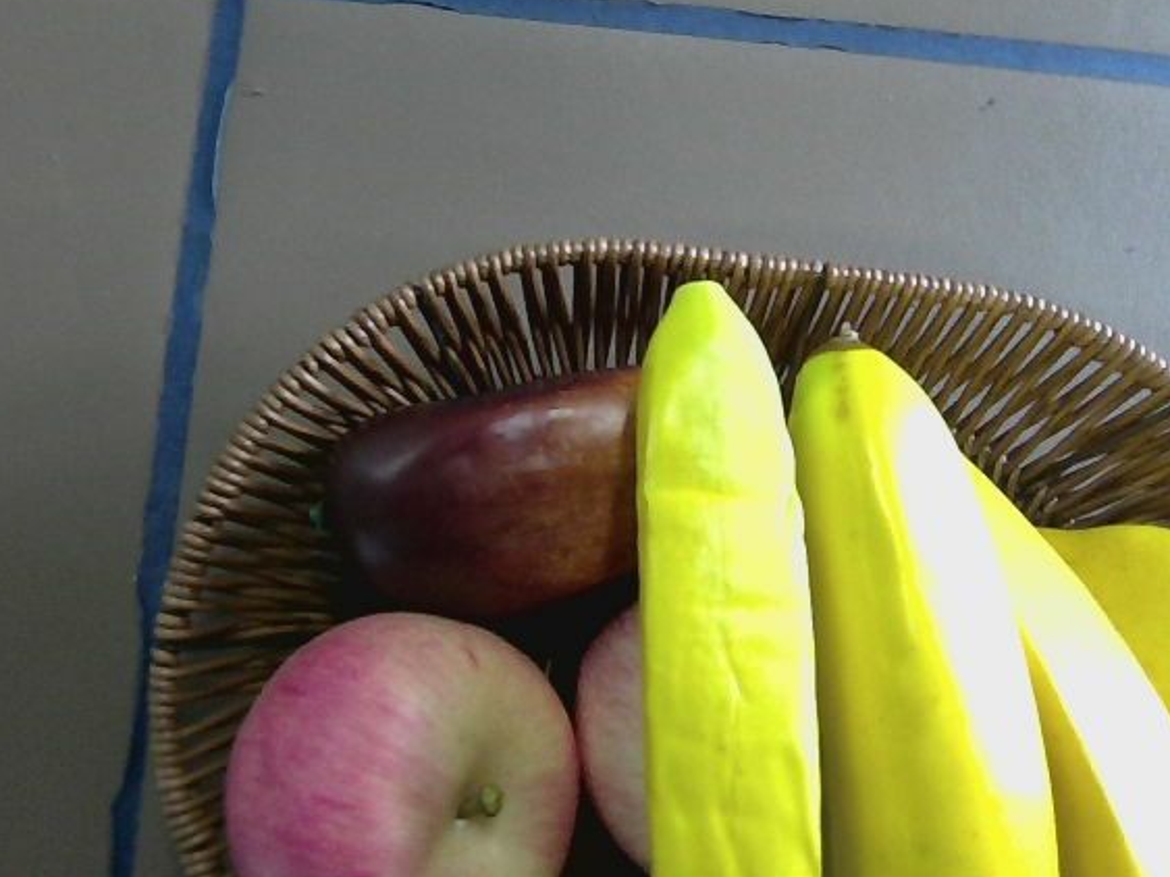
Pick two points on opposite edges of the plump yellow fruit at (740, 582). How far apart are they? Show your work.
Real size ≈ 3.3 cm
Endpoints: (641, 586), (807, 580)
Size in pixels = √((807 − 641)² + (586 − 580)²) = 166 px
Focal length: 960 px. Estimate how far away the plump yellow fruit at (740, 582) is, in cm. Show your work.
Depth = focal length × real size / size in pixels = 960 × 3.3 / 166 = 19.1 cm
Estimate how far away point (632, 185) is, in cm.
30.2
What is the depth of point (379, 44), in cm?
30.2
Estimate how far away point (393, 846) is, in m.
0.199
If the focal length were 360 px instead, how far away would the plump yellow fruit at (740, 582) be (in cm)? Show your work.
Depth = focal length × real size / size in pixels = 360 × 3.3 / 166 = 7.2 cm
